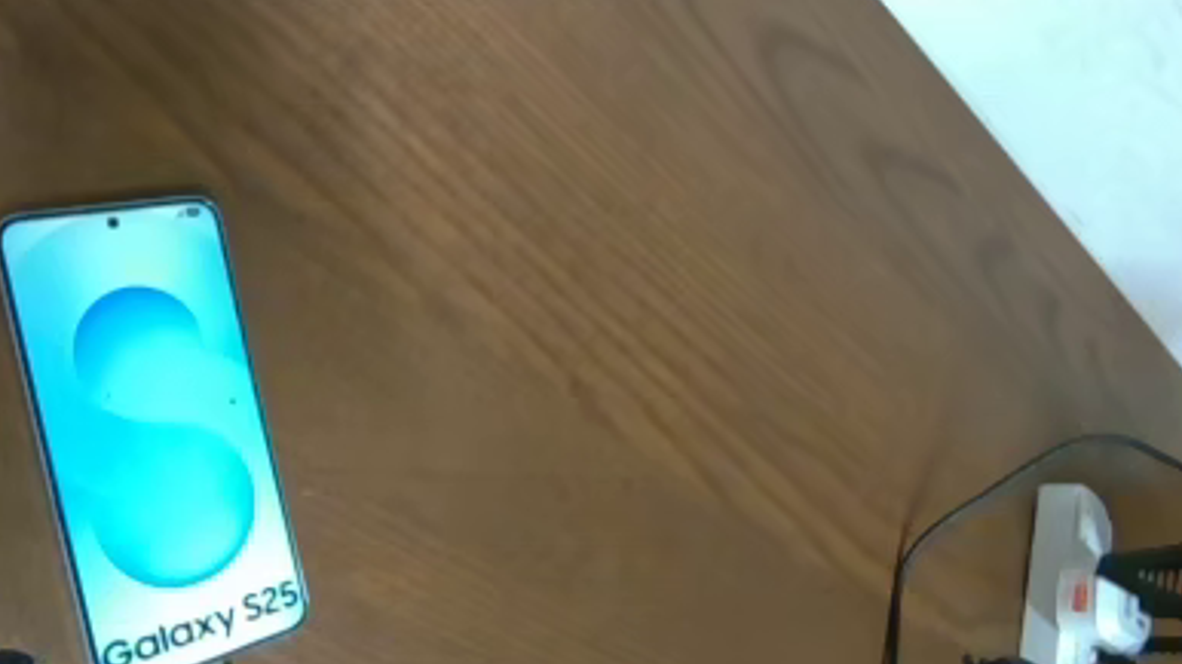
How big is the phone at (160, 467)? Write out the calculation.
Real size ≈ 14.5 cm
Edges: (100, 205), (205, 661)
Size in the image = √((205 - 100)² + (661 - 205)²) = 468 px
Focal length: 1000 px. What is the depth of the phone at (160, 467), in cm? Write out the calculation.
Distance = focal length × real size / size in the image = 1000 × 14.5 / 468 = 31.0 cm
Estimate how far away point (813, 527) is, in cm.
51.6
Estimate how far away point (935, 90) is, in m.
0.648
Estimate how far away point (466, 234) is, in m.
0.400
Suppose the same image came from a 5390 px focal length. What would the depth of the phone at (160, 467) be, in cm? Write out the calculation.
Distance = focal length × real size / size in the image = 5390 × 14.5 / 468 = 167.0 cm
